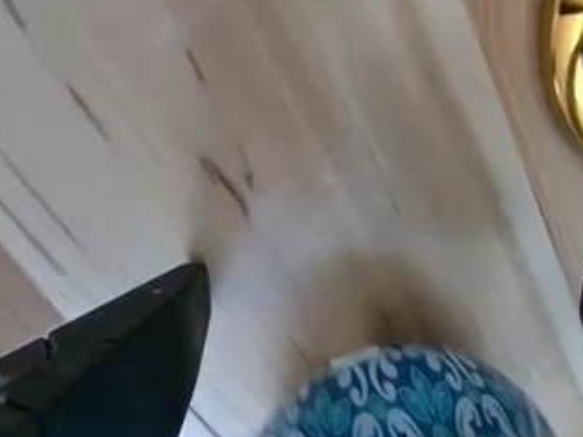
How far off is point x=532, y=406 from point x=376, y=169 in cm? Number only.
5.5

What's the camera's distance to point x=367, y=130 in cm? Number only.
10.4

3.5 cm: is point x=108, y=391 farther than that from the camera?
Yep

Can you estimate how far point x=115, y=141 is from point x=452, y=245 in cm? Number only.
6.4

